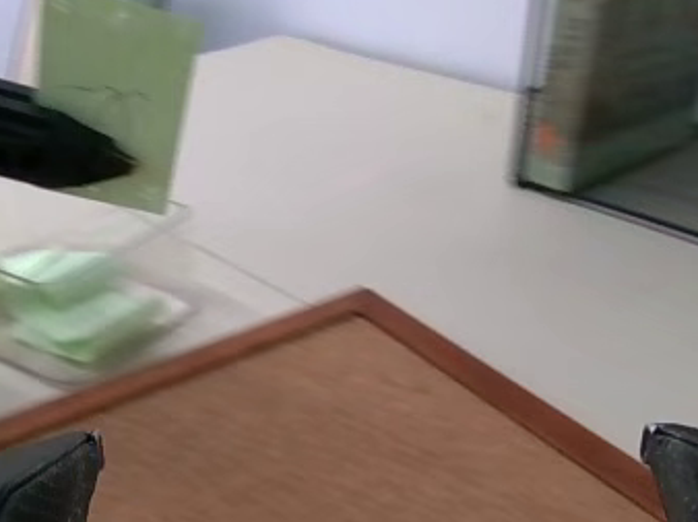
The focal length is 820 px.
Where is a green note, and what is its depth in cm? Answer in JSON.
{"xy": [118, 56], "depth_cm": 28.1}
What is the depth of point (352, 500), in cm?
28.7
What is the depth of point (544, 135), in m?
0.518
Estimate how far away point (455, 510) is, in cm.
28.0
